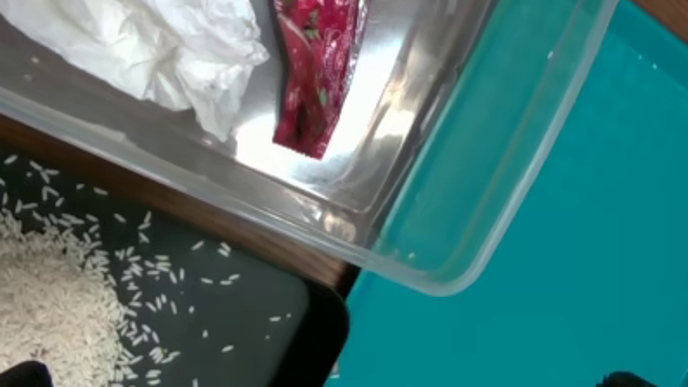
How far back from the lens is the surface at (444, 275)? 23.2 centimeters or so.
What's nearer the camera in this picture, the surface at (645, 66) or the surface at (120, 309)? Should be the surface at (120, 309).
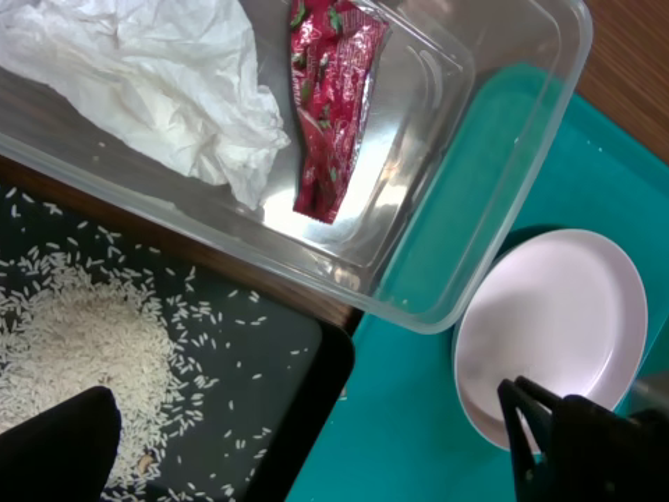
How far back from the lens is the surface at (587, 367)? 39.8 centimeters or so.
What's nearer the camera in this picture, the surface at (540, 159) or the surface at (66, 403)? Should be the surface at (66, 403).
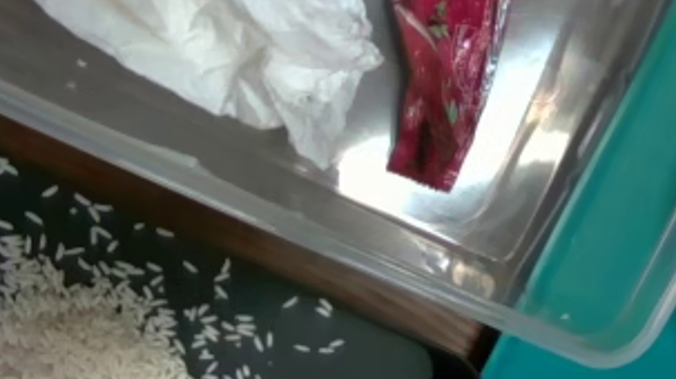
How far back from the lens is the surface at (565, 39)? 30.4 centimeters or so.
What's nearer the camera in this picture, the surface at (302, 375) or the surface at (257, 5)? Should be the surface at (257, 5).
